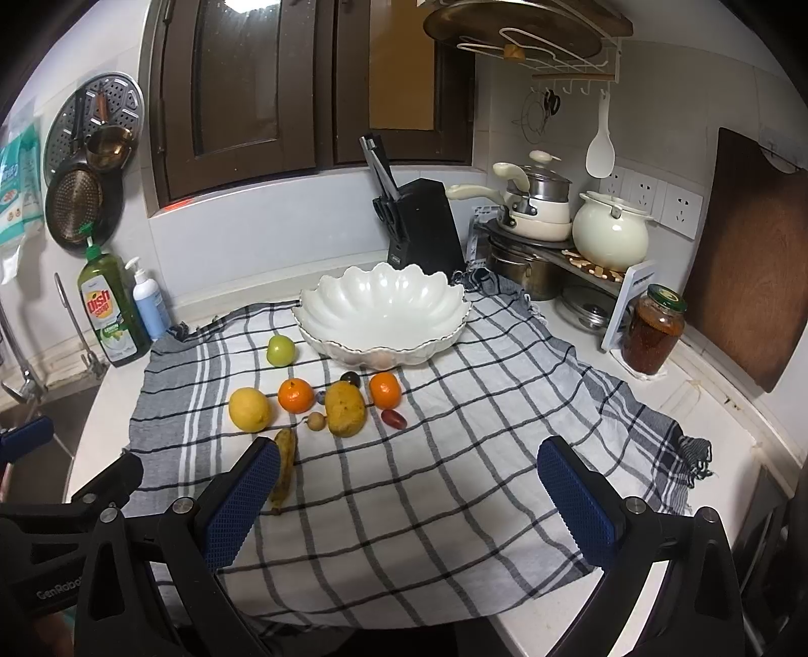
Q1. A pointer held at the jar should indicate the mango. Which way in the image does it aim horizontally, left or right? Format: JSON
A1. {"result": "left"}

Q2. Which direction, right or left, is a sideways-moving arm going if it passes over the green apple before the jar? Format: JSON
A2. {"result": "right"}

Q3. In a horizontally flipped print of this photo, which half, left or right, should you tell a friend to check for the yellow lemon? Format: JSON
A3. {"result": "right"}

